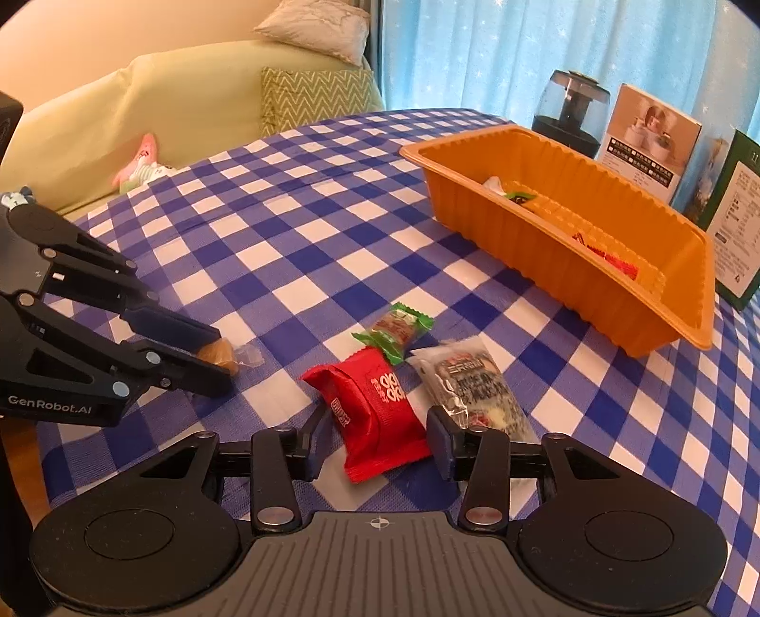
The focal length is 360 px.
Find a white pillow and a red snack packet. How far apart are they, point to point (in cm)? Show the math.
White pillow: pixel (328, 26), depth ≈ 98.1 cm
Red snack packet: pixel (378, 425), depth ≈ 14.5 cm
Gap across the image ≈ 120.5 cm
Depth gap = 98.1 - 14.5 = 83.6 cm
Distance = √(gap across the image² + depth gap²) = √(120.5² + 83.6²) = 146.7 cm
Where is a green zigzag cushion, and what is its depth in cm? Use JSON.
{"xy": [297, 97], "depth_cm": 101.1}
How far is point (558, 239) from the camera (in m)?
0.198
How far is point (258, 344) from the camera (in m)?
0.200
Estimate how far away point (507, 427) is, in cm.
15.4
